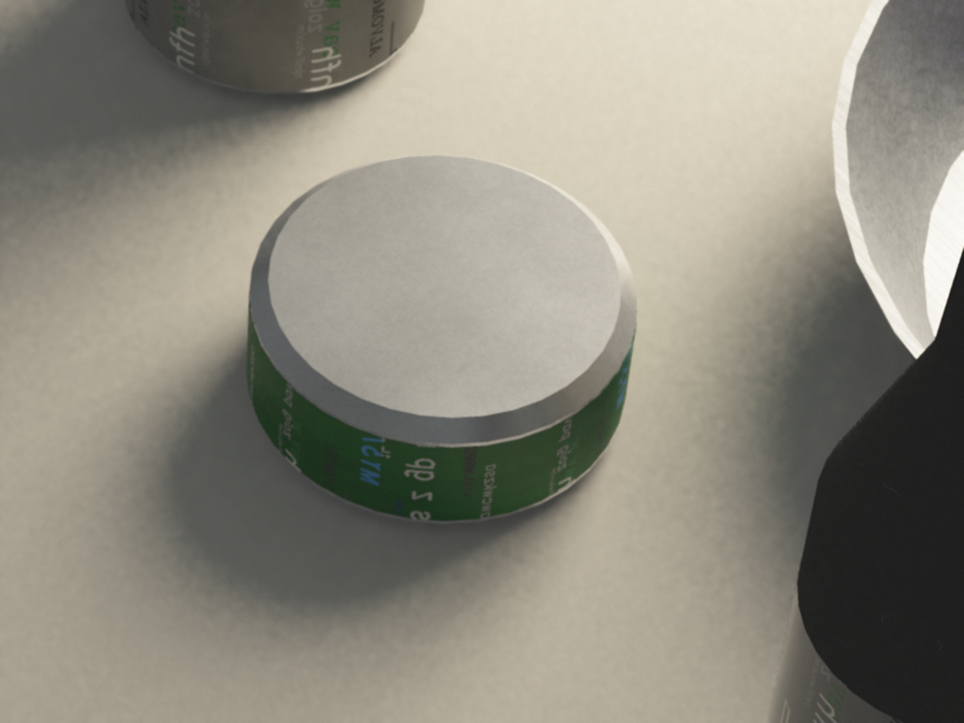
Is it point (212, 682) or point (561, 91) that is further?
point (561, 91)

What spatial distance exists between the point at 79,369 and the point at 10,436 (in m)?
0.025

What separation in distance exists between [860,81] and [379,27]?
11.7cm

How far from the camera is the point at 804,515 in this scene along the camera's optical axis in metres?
0.862

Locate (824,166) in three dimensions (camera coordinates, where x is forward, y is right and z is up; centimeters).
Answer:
(93.3, 8.2, 4.6)

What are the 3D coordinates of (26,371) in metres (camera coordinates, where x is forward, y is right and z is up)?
(0.874, -0.102, -0.002)

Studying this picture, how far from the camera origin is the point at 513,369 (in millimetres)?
838

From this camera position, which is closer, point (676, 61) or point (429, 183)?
point (429, 183)

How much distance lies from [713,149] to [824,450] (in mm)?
95

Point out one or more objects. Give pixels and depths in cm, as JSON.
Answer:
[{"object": "can", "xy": [439, 338], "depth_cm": 84.2}]

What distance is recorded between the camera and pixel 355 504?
33.45 inches

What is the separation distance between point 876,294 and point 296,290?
125mm

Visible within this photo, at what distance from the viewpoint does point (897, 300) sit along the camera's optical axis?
2.834ft

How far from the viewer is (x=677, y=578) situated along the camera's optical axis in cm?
84.8

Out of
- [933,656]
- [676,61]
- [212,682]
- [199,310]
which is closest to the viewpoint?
[933,656]

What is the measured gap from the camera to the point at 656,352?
2.923 ft

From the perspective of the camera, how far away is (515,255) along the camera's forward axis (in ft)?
2.821

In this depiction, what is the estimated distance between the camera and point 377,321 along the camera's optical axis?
2.770 ft
